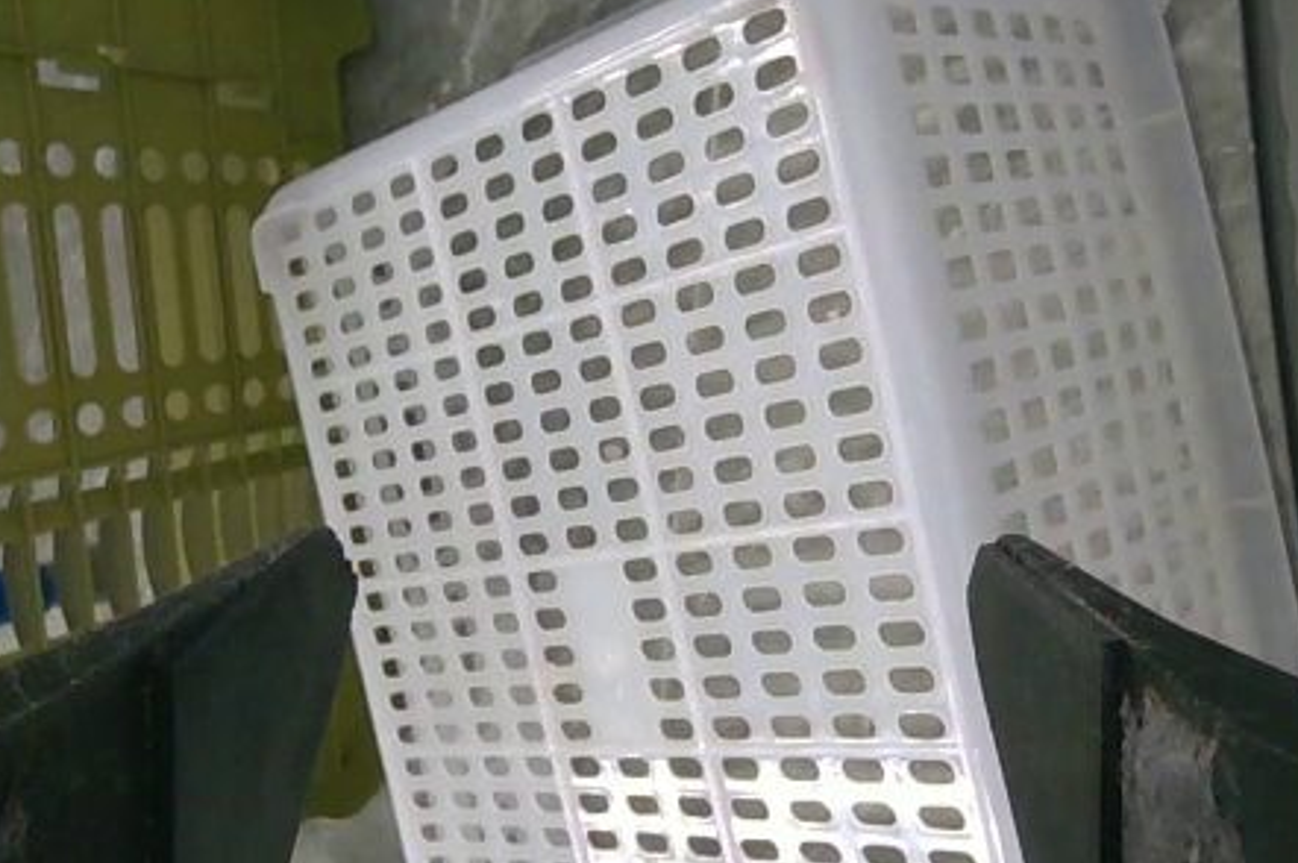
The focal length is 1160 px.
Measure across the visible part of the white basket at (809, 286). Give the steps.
True size: about 24.4 cm
Edges: (360, 650), (1257, 438)
Apparent size = sqrt((1257 - 360)^2 + (650 - 438)^2) = 922 px
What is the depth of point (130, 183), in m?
0.364
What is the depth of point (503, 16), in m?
0.395
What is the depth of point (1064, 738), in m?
0.116
